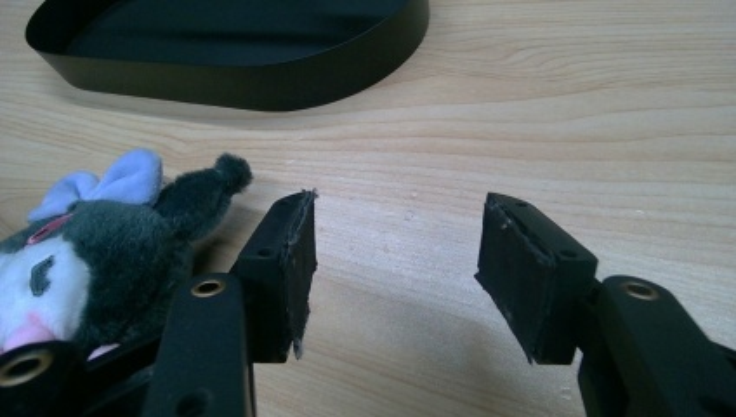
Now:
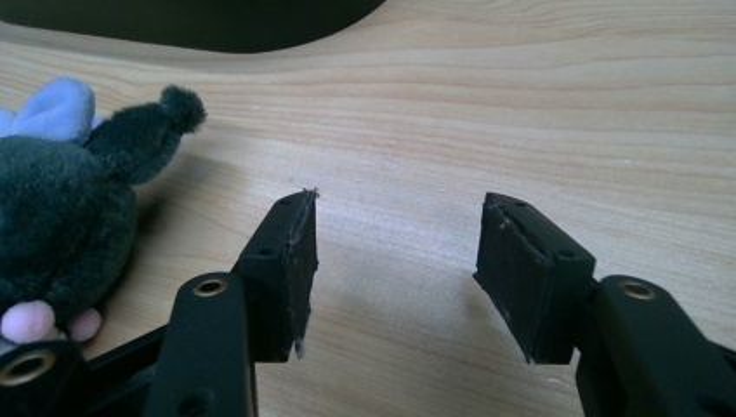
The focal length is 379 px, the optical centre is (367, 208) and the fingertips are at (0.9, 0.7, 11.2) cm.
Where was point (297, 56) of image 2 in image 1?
[327, 113]
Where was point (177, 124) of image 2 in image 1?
[229, 187]
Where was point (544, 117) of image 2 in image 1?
[557, 168]
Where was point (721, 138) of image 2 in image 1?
[733, 187]
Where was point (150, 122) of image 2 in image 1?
[208, 187]
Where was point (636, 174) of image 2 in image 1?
[648, 224]
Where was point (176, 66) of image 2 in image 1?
[220, 124]
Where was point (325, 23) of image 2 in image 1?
[351, 83]
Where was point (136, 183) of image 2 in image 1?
[194, 240]
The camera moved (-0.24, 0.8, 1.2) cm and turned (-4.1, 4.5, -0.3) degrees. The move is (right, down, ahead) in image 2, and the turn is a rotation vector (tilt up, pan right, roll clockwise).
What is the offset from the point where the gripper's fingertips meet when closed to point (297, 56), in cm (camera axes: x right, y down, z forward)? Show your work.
Match in image 1: (327, 113)
Lens distortion: small
With the camera's turn undone = (327, 113) rotated by (4.1, -4.5, 0.3) degrees = (296, 82)
Disparity in y = 82 - 56 = 26 px
Pixels from centre = 82 - 208 = -126 px
Depth = (focal length * move down - pixels from centre * move ahead) / disparity = (379 * 0.8 - (-126) * 1.2) / 26 = (303.2 - (-151.2)) / 26 = 454.4 / 26 = 17.5 cm
Right of the camera = (x - centre x) * depth / focal length = (297 - 367) * 17.5 / 379 = -3.2 cm
Down from the camera = (y - centre y) * depth / focal length = (56 - 208) * 17.5 / 379 = -7.0 cm
From the fingertips = (right, down, depth) - fingertips = (-3.2, -7.0, 17.5) - (0.9, 0.7, 11.2) = (-4.1, -7.7, 6.3) cm
Between the fingers? no
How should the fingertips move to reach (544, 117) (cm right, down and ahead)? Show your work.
Match in image 1: (557, 168)
Lens distortion: small
With the camera's turn undone = (557, 168) rotated by (4.1, -4.5, 0.3) degrees = (523, 143)
Disparity in y = 143 - 117 = 26 px
Pixels from centre = 143 - 208 = -65 px
Depth = (focal length * move down - pixels from centre * move ahead) / disparity = (379 * 0.8 - (-65) * 1.2) / 26 = (303.2 - (-78)) / 26 = 381.2 / 26 = 14.7 cm
Right of the camera = (x - centre x) * depth / focal length = (544 - 367) * 14.7 / 379 = 6.9 cm
Down from the camera = (y - centre y) * depth / focal length = (117 - 208) * 14.7 / 379 = -3.5 cm
From the fingertips = (right, down, depth) - fingertips = (6.9, -3.5, 14.7) - (0.9, 0.7, 11.2) = (6.0, -4.2, 3.5) cm
Between the fingers? no
